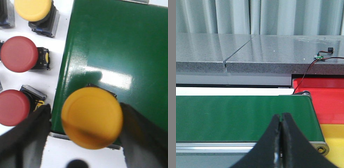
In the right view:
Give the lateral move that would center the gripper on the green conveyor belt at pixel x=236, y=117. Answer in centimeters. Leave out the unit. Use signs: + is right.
-8.8
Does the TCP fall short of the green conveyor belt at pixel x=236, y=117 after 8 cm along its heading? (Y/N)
Y.
